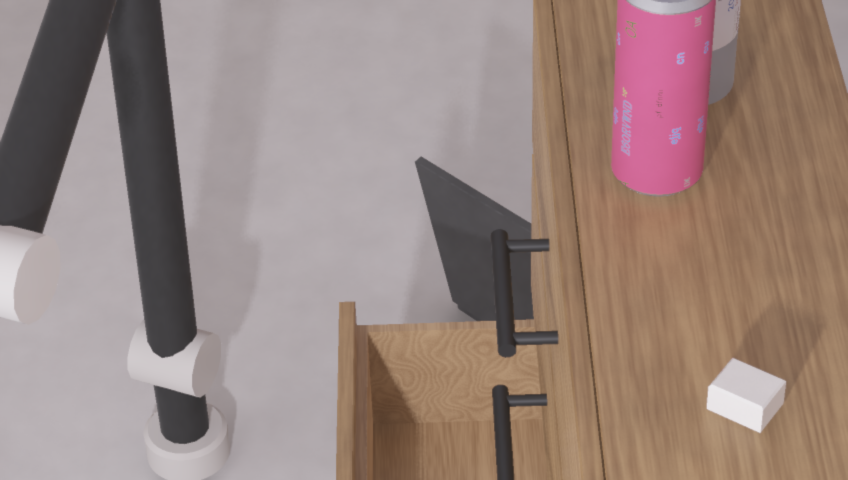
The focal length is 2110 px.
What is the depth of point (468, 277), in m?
1.873
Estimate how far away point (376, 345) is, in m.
1.578
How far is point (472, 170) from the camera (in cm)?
209.3
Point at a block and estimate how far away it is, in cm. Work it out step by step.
Position in the image: (746, 395)
Endpoints: (714, 380), (778, 409)
Apparent span = √((778 - 714)² + (409 - 380)²) = 70 px
Physical span ≈ 3.5 cm
Distance from the camera = focal length · physical span / apparent span = 2110 · 3.5 / 70 = 105.5 cm
